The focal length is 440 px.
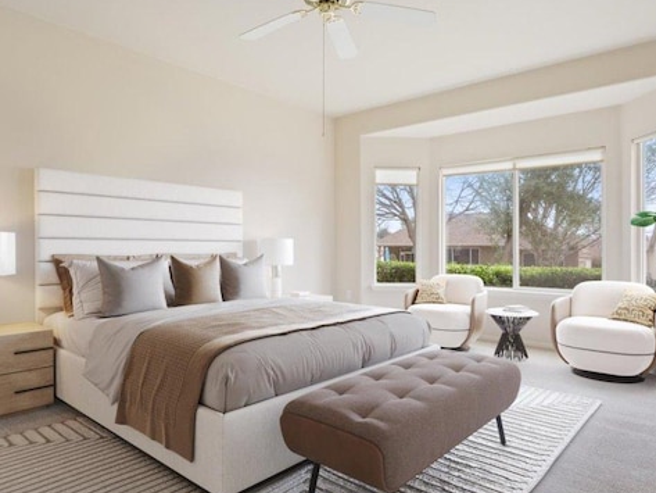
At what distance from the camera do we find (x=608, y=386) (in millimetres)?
3570

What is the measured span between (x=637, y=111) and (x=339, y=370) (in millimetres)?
4197

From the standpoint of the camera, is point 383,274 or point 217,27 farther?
point 383,274

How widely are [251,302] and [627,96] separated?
419 cm

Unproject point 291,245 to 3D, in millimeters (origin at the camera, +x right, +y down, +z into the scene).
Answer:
(-402, -14, 5023)

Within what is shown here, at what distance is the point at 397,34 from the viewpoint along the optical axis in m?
3.75

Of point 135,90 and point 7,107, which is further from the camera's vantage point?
point 135,90

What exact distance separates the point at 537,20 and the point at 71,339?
4.21m

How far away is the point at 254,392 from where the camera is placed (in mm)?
2058

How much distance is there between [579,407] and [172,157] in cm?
416

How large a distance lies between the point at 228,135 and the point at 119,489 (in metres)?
3.71

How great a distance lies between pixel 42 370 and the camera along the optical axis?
321 centimetres

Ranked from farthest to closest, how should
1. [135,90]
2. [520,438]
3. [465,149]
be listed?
[465,149]
[135,90]
[520,438]

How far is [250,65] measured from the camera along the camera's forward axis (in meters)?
4.46

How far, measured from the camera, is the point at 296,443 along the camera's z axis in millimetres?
1897

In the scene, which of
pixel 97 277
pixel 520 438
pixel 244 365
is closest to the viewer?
pixel 244 365

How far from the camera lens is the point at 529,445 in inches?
99.0

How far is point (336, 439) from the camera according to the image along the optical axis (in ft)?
5.69

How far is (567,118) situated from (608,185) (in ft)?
2.93

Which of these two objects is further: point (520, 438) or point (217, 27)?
point (217, 27)

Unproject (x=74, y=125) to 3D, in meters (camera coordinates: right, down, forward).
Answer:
(-2.14, -1.02, 3.83)

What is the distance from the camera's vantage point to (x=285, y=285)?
18.3 feet

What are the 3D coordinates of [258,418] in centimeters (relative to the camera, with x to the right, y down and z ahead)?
(-32, 79, 204)
